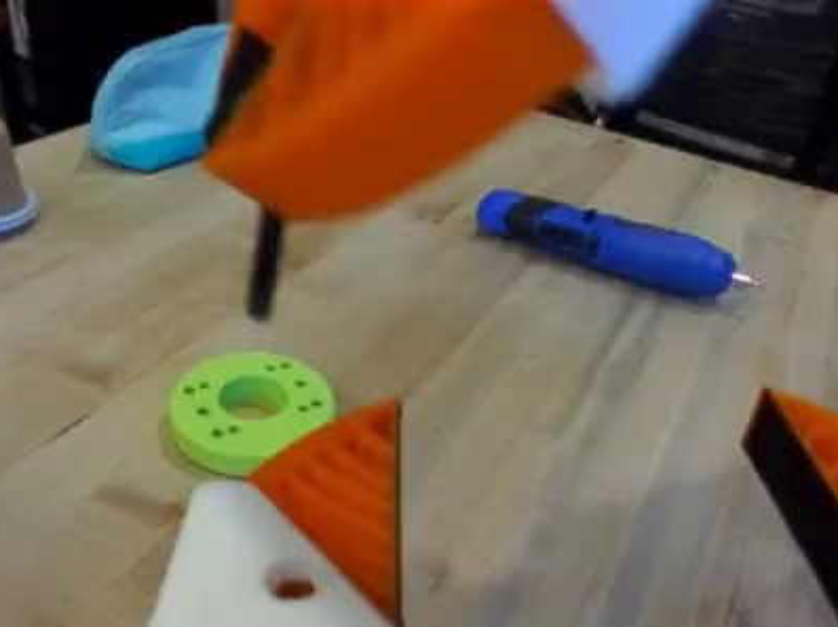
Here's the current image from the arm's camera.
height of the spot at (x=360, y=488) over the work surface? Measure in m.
It's 0.182 m up.
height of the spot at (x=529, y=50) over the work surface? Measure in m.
It's 0.261 m up.
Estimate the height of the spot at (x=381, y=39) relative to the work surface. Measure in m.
Its height is 0.260 m.
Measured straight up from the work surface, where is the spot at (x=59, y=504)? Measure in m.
It's 0.000 m up.
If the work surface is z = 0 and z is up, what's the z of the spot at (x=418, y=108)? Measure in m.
It's 0.252 m up.
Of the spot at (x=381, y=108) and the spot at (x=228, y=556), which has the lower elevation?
The spot at (x=228, y=556) is lower.
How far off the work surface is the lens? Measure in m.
The camera is at 0.283 m.
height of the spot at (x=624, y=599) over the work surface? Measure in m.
Its height is 0.000 m.
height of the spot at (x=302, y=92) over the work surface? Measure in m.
It's 0.250 m up.
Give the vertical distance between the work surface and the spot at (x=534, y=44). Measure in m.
Its height is 0.262 m.
